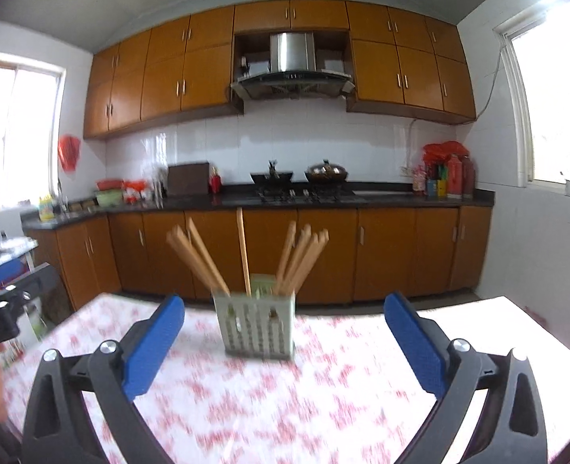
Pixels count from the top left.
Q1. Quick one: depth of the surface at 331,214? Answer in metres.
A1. 1.492 m

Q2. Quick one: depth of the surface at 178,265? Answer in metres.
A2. 1.637 m

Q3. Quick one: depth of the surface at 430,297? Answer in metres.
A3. 1.636 m

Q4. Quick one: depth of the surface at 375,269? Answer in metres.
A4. 1.562 m

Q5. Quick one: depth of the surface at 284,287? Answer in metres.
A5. 0.345 m

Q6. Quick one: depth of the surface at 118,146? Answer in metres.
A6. 2.038 m

